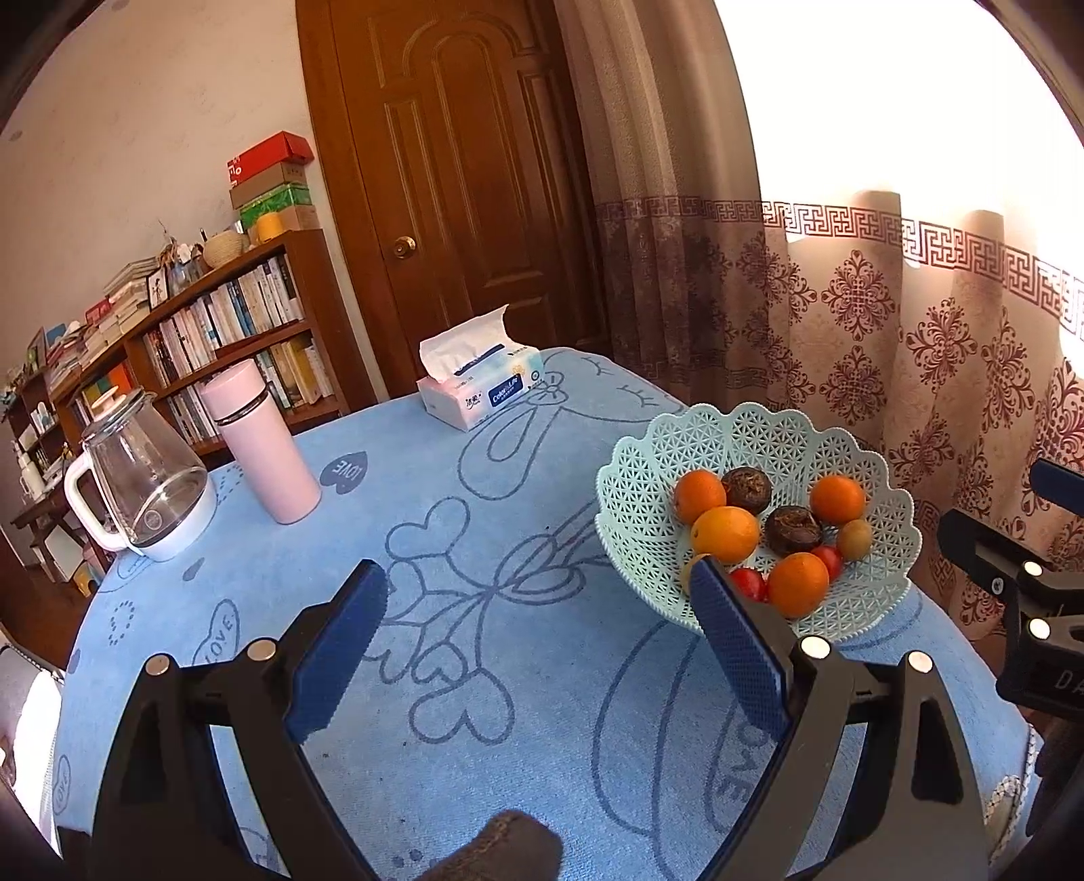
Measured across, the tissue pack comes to 0.140 m.
